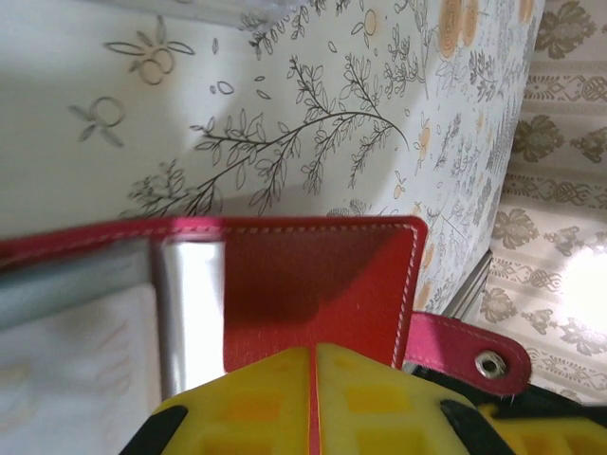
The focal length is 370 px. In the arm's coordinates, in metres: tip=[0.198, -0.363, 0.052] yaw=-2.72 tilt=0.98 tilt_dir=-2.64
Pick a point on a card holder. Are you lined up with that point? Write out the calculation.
Card holder: pixel (318, 284)
Going straight down, the gripper lands at: (289, 351)
Gap right in the picture ≈ 0.010 m
Gap up in the picture ≈ 0.017 m
Picture right, in the arm's axes = (cos(yaw), sin(yaw)) = (cos(-2.72), sin(-2.72)) = (-0.912, -0.409)
Picture up, in the arm's axes = (-sin(yaw), cos(yaw)) = (0.409, -0.912)
Move = gap right × picture right + gap up × picture up = 0.010 × (-0.912, -0.409) + 0.017 × (0.409, -0.912) = (-0.002, -0.020) m
Target = tip + move = (0.198, -0.363) + (-0.002, -0.020) = (0.196, -0.383) m
Distance to move = √((-0.002)² + (-0.020)²) = 0.02010 m
Lined up (within 0.02 m)? 0.02010 ≥ 0.02, so no
